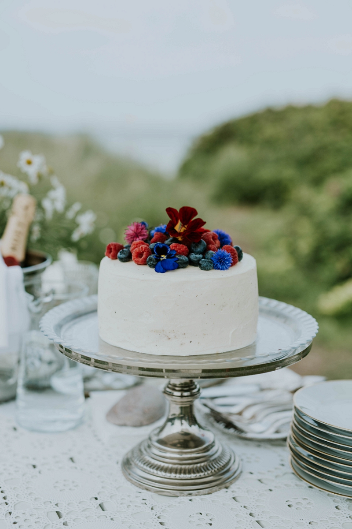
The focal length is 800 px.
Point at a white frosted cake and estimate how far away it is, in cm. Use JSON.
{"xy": [180, 292], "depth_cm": 86.6}
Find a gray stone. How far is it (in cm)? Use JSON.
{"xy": [138, 407], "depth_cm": 101.3}
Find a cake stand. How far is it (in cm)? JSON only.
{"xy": [181, 431], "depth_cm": 93.4}
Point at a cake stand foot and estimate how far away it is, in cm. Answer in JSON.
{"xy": [181, 452], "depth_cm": 91.6}
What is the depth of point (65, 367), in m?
1.002
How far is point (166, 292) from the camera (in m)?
0.866
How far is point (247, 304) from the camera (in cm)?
90.7
